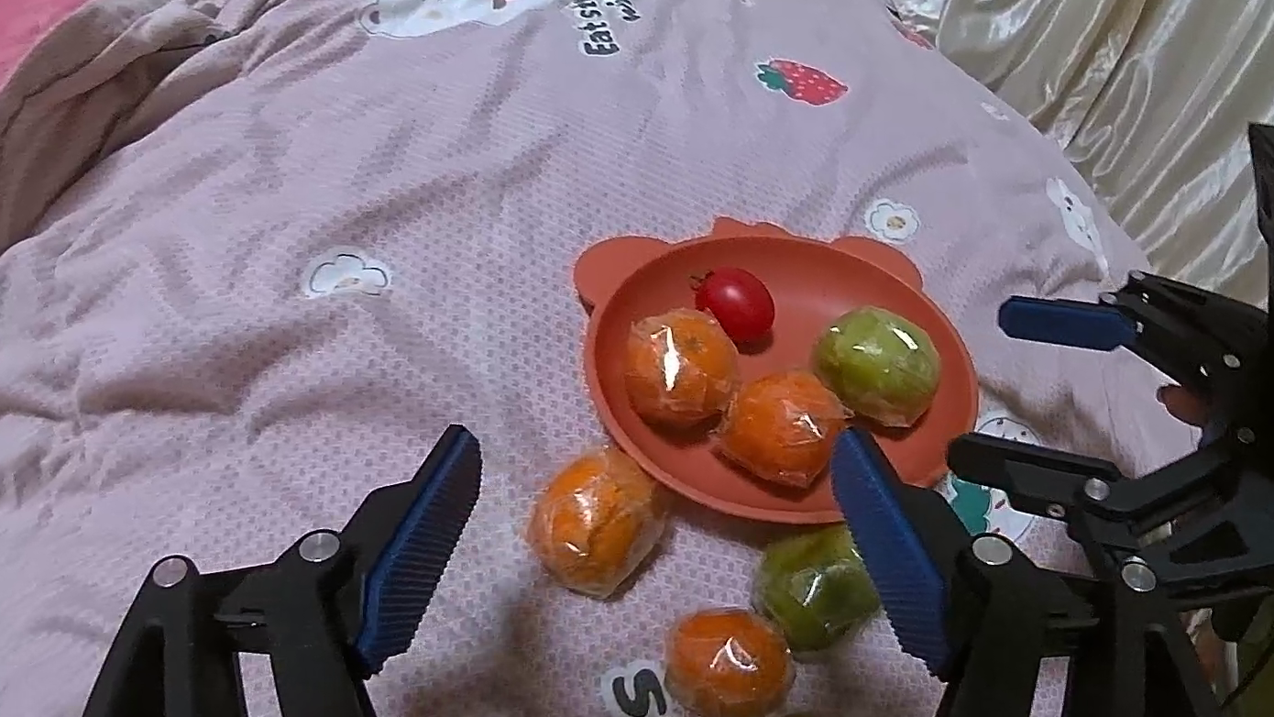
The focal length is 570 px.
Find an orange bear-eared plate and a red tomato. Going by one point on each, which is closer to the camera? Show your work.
Orange bear-eared plate: pixel (847, 269), depth ≈ 24.8 cm
Red tomato: pixel (739, 303), depth ≈ 22.2 cm
Depths: 22.2 < 24.8
Answer: red tomato
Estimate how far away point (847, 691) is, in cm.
15.0
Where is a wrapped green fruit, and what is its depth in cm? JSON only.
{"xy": [876, 362], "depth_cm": 19.1}
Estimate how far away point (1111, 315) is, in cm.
16.1
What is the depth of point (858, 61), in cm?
42.5
